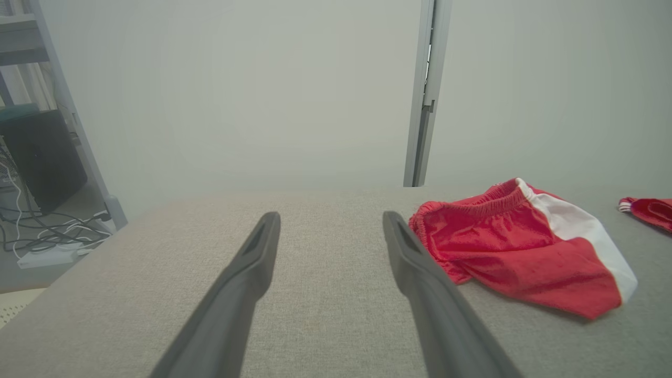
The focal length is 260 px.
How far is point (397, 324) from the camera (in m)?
0.227
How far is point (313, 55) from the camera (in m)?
0.655
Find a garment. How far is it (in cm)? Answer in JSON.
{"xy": [515, 252], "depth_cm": 23.5}
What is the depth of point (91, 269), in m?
0.320
